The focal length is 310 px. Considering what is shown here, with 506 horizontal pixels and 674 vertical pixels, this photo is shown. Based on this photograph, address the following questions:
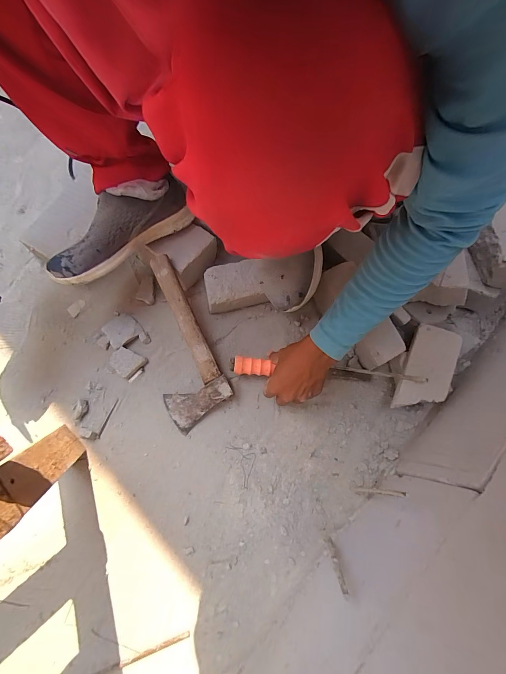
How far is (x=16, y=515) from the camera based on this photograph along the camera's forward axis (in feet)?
1.08

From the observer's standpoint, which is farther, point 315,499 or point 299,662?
point 315,499

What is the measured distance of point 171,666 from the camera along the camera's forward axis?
1.534 feet

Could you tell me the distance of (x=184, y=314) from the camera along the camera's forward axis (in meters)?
0.56

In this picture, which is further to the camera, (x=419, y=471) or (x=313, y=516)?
(x=313, y=516)

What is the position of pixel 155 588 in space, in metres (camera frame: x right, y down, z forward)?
(-0.155, 0.402, 0.503)

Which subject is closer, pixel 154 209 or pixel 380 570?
pixel 380 570

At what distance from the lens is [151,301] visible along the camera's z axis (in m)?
0.64

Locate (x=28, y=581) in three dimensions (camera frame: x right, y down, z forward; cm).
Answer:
(-35.8, 39.0, 50.2)

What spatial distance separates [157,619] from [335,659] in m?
0.31

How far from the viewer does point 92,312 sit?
2.101 feet

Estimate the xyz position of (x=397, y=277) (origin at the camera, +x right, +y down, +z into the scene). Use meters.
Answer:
(0.173, -0.072, 0.377)

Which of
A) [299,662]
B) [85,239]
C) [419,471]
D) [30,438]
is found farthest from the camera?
[30,438]

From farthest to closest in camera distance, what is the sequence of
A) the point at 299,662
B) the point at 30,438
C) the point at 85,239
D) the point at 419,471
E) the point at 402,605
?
1. the point at 30,438
2. the point at 85,239
3. the point at 419,471
4. the point at 299,662
5. the point at 402,605

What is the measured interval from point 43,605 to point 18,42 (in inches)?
30.19

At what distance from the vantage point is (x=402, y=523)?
1.288 ft

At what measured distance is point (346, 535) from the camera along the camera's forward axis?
1.534ft

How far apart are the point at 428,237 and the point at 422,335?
0.26m

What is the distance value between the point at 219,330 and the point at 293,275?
7.26 inches

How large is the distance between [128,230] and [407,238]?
0.43 metres

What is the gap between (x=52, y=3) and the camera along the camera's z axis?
0.608 feet

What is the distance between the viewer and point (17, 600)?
1.611 ft

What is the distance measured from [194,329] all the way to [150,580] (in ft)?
1.36
